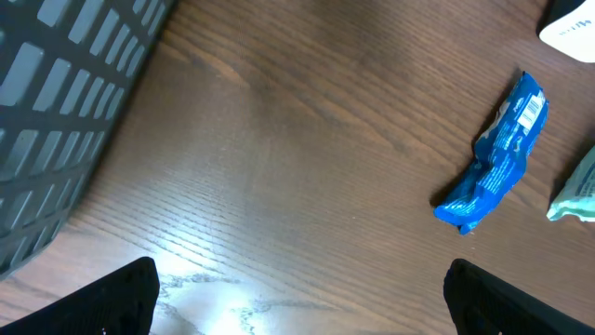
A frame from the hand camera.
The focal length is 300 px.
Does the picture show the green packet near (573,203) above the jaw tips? Yes.
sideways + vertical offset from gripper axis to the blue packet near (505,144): To center the blue packet near (505,144) on the tool axis, the gripper moves 20.7 cm right and 3.8 cm down.
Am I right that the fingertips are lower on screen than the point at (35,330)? No.
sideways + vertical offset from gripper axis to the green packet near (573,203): To center the green packet near (573,203) on the tool axis, the gripper moves 31.3 cm right and 11.4 cm down.
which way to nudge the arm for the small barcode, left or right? To bring the tool in line with the small barcode, nudge it right.
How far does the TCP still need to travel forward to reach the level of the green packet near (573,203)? The green packet near (573,203) lies ahead of the gripper tips, along the gripper axis, by 21.8 cm.
